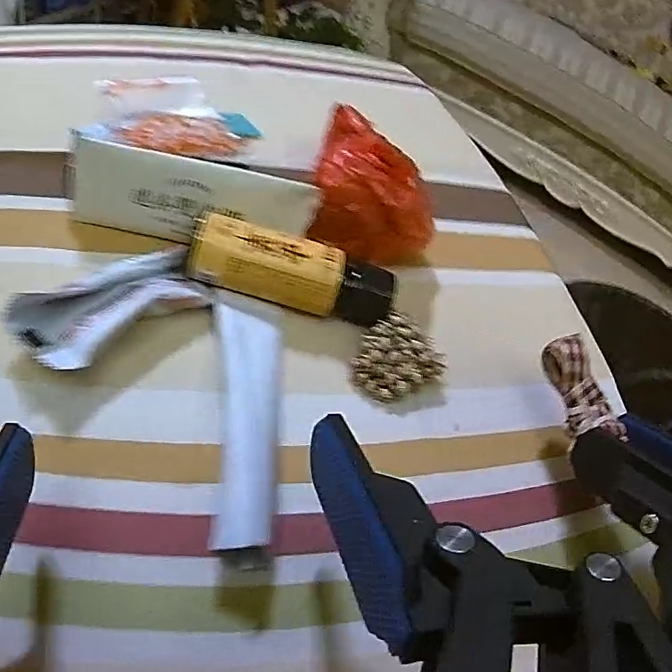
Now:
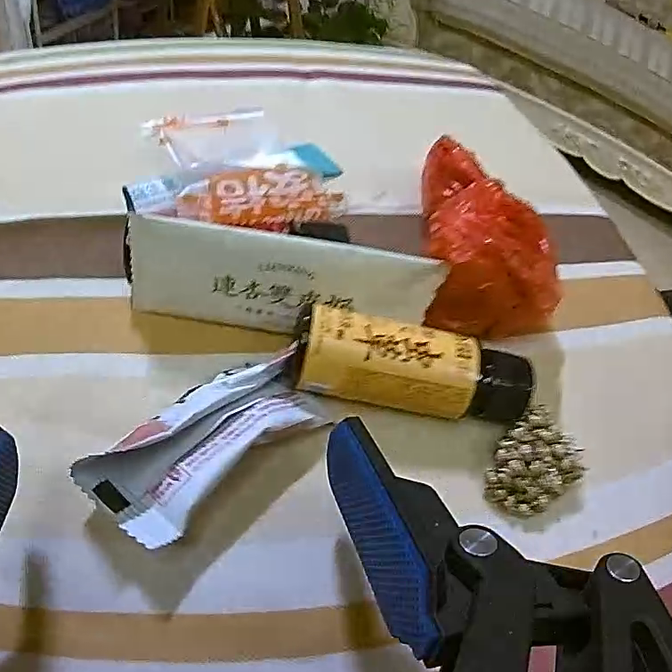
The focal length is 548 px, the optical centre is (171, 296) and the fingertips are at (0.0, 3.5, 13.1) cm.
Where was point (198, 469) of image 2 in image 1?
[102, 319]
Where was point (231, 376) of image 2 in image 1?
[135, 259]
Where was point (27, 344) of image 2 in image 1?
out of view
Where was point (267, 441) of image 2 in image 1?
[162, 311]
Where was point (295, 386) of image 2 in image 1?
[189, 274]
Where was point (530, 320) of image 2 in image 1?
[401, 248]
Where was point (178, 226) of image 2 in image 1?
[106, 146]
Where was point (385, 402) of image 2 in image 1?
[263, 295]
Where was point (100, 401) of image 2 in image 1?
[35, 280]
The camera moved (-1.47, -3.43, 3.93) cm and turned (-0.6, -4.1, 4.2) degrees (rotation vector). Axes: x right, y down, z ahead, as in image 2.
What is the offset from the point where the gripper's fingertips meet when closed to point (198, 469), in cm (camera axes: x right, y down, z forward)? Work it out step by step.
In image 1: (102, 319)
Lens distortion: small
With the camera's turn undone = (102, 319) rotated by (0.6, 4.1, -4.2) degrees = (143, 317)
Shift in y = 317 − 469 = -152 px
Pixels from centre = 317 − 296 = 21 px
Depth = (focal length × move down − pixels from centre × move ahead) ÷ shift = (548 × (-3.43) − 21 × 3.93) ÷ (-152) = (-1879.64 − 82.53) ÷ (-152) = -1962.17 ÷ (-152) = 12.9 cm
Right of the camera = (x − centre x) × depth ÷ focal length = (198 − 171) × 12.9 ÷ 548 = 0.6 cm
Down from the camera = (y − centre y) × depth ÷ focal length = (469 − 296) × 12.9 ÷ 548 = 4.1 cm
Offset = (right, down, depth) − fingertips = (0.6, 4.1, 12.9) − (0.0, 3.5, 13.1) = (0.6, 0.6, -0.2) cm
If I closed now, would that point be between the fingertips? yes
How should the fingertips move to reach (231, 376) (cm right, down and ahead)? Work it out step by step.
In image 1: (135, 259)
Lens distortion: small
With the camera's turn undone = (135, 259) rotated by (0.6, 4.1, -4.2) degrees = (171, 255)
Shift in y = 255 − 376 = -121 px
Pixels from centre = 255 − 296 = -41 px
Depth = (focal length × move down − pixels from centre × move ahead) ÷ shift = (548 × (-3.43) − (-41) × 3.93) ÷ (-121) = (-1879.64 − (-161.13)) ÷ (-121) = -1718.51 ÷ (-121) = 14.2 cm
Right of the camera = (x − centre x) × depth ÷ focal length = (231 − 171) × 14.2 ÷ 548 = 1.6 cm
Down from the camera = (y − centre y) × depth ÷ focal length = (376 − 296) × 14.2 ÷ 548 = 2.1 cm
Offset = (right, down, depth) − fingertips = (1.6, 2.1, 14.2) − (0.0, 3.5, 13.1) = (1.6, -1.4, 1.1) cm
If I closed now, would that point be between the fingertips? maybe
